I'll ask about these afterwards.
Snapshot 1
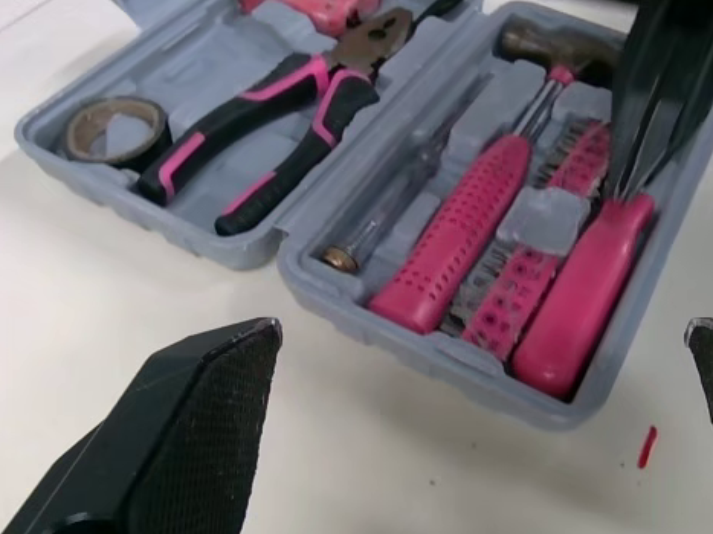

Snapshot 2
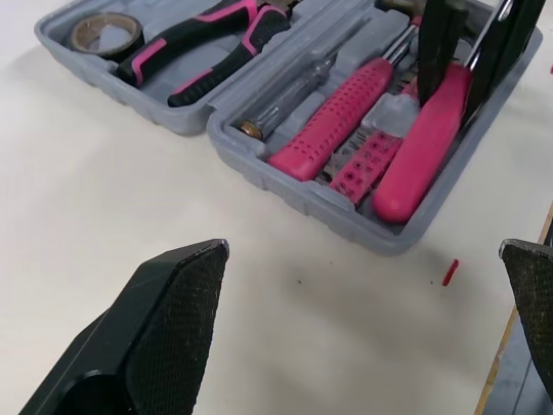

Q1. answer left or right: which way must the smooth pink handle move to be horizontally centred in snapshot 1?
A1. left

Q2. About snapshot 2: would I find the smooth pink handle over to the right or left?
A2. right

